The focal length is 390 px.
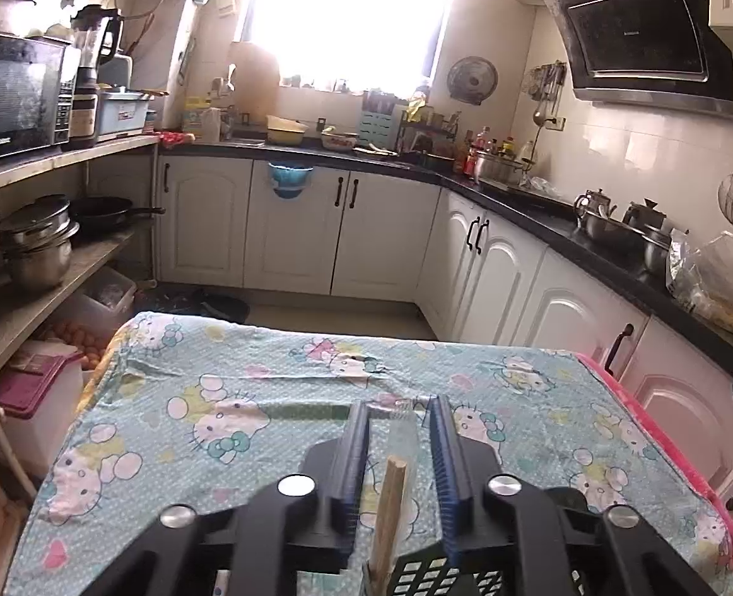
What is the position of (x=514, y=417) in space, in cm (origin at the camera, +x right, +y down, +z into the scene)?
(19.1, 15.3, 46.2)

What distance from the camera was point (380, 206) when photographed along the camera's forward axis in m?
1.662

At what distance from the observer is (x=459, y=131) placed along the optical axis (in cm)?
204.4

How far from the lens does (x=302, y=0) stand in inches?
68.05

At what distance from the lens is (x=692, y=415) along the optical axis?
459 mm

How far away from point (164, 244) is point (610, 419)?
5.660 feet

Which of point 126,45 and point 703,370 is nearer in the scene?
point 703,370

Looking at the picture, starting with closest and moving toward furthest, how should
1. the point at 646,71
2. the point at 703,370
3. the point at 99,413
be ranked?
1. the point at 99,413
2. the point at 703,370
3. the point at 646,71

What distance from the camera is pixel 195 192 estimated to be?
1.503m

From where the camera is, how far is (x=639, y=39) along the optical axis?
88.8cm

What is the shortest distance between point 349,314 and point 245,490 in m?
1.507

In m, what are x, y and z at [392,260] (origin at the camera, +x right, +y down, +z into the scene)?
(0.116, -0.173, 1.784)

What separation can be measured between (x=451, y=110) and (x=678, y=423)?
1.992 metres

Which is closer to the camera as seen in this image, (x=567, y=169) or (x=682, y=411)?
(x=682, y=411)

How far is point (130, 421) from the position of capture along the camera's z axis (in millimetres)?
342

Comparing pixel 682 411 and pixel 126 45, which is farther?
pixel 126 45

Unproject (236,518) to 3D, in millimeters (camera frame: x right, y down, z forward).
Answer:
(-29, 47, 71)

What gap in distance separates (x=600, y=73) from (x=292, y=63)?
1571 mm

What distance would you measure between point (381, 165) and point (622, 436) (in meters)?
1.414

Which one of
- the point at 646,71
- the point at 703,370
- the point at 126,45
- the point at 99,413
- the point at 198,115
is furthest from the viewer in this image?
the point at 198,115

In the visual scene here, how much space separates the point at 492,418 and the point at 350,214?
4.353 ft

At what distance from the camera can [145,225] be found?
1388mm

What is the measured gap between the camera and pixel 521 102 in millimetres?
1958
